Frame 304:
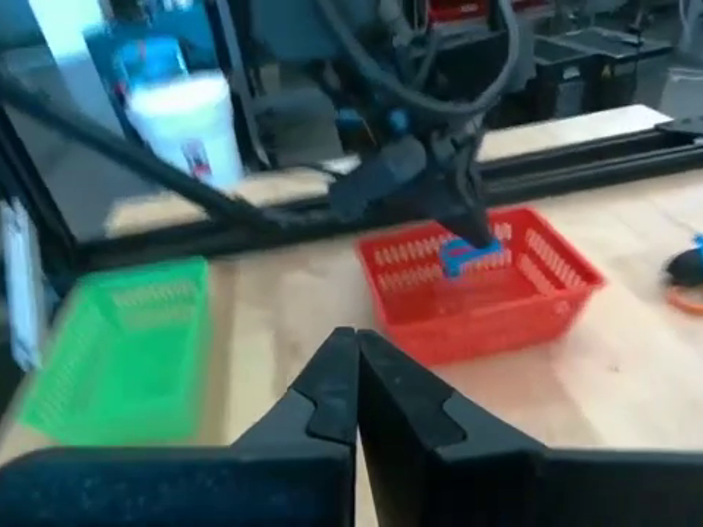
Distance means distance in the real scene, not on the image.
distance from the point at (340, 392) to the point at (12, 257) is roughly 0.479 m
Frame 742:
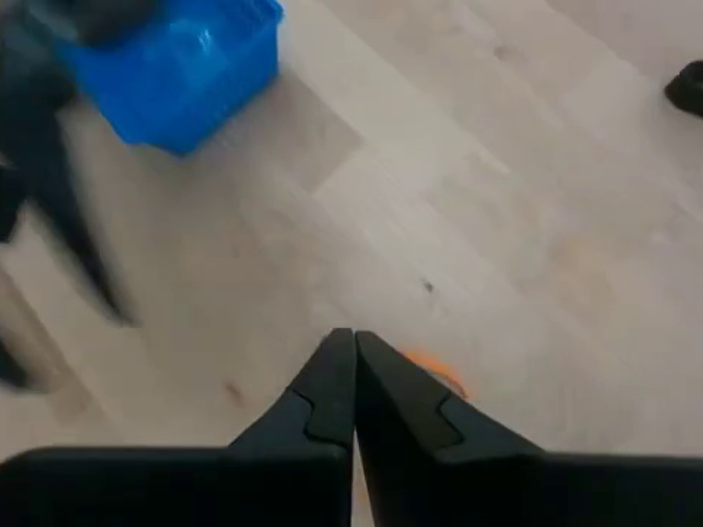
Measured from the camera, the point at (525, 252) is 0.278 m away.
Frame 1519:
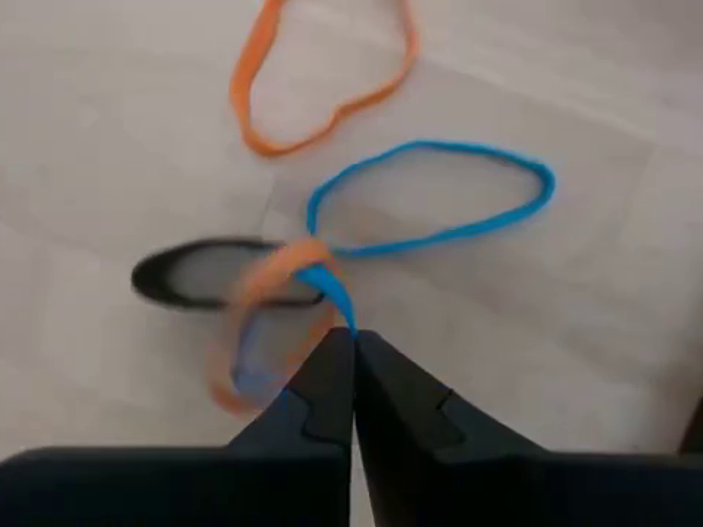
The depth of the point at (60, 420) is 0.159 m.
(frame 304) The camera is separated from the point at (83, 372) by 0.358 m.
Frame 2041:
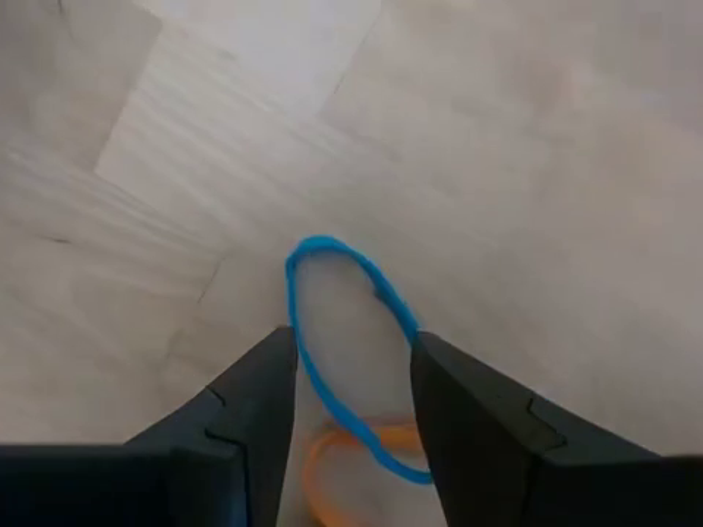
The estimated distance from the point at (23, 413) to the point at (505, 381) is 0.149 m.
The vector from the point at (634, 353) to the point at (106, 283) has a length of 0.156 m.
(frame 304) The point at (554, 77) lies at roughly 1.886 m from the camera.
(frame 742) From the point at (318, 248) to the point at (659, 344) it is 0.192 m.
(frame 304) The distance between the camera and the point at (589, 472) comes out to 0.036 m.
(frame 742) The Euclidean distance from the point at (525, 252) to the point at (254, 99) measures 0.196 m.
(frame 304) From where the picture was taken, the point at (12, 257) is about 0.426 m away.
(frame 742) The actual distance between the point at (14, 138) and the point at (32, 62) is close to 0.021 m.
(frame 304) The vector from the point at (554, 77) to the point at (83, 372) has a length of 1.984 m.
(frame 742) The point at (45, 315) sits 0.300 m from the camera.
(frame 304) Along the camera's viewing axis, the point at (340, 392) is 0.073 m out.
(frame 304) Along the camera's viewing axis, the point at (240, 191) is 0.622 m out.
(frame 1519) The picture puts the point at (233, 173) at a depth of 0.152 m.
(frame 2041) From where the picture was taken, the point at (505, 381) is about 0.081 m away.
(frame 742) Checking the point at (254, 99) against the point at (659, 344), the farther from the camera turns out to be the point at (254, 99).
